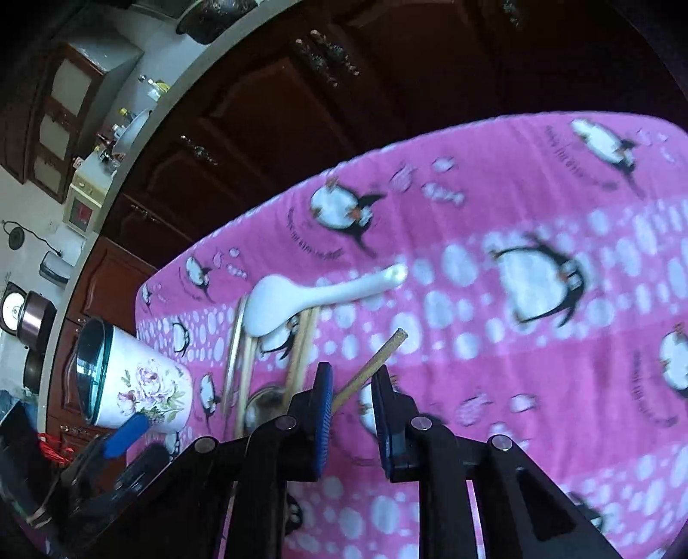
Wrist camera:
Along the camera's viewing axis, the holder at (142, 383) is 20.2 cm out.
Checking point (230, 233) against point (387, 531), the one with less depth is point (387, 531).
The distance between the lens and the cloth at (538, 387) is 10.5 cm.
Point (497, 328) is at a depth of 12.7 cm.
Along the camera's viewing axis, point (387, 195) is 15.7 cm out.
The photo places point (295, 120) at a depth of 51.4 cm.
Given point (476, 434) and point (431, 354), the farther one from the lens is point (431, 354).
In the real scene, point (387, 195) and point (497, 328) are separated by 10.4 cm, point to point.
